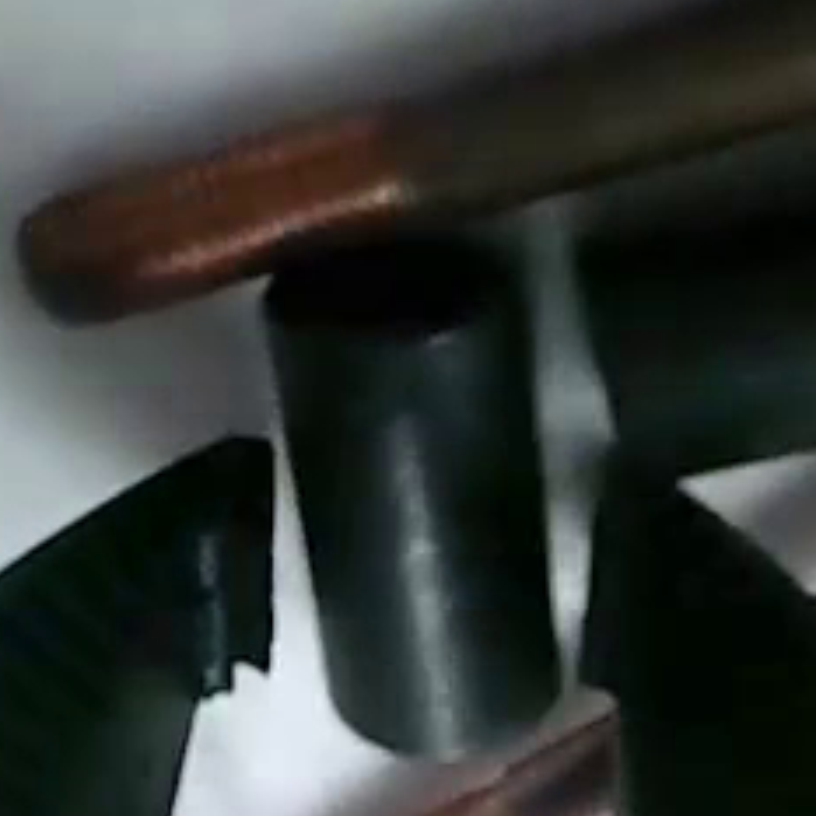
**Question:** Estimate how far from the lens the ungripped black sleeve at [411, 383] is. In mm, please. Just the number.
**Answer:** 103

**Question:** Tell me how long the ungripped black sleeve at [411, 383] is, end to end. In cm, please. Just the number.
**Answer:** 3.8

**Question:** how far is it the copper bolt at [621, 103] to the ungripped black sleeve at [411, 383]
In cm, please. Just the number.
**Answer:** 2.3

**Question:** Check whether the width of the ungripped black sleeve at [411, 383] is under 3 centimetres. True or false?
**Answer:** true

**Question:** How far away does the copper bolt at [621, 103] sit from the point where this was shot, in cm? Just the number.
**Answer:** 10.2

